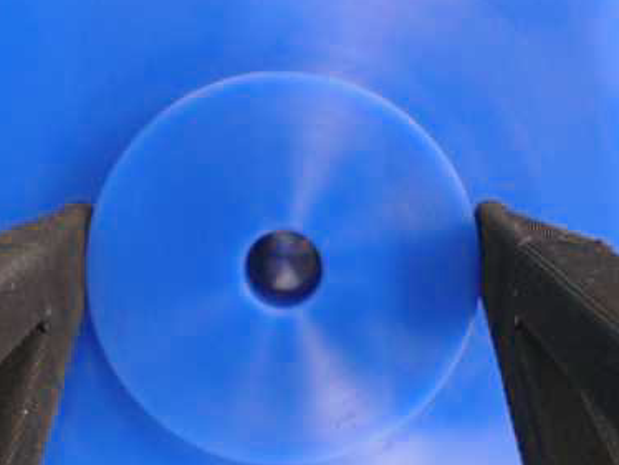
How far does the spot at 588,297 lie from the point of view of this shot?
12.0 cm
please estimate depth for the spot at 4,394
14.2 cm
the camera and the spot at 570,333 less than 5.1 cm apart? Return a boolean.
false
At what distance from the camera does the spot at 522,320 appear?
14.9 cm
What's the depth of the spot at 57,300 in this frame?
16.0 cm
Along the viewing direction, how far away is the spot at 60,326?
16.2 cm
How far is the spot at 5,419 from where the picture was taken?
14.2 cm
